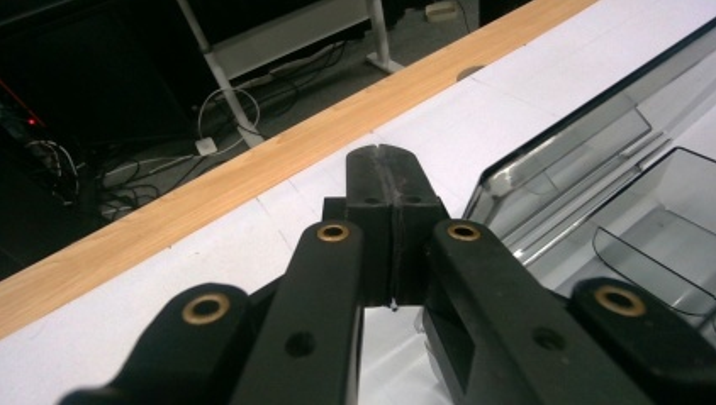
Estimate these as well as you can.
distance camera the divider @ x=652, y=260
18.5 centimeters
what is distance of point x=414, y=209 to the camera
9.0 centimeters
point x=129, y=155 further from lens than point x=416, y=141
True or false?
true
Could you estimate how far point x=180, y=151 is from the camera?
164.8 centimeters
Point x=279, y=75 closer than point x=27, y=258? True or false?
false
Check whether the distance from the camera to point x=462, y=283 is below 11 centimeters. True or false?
true
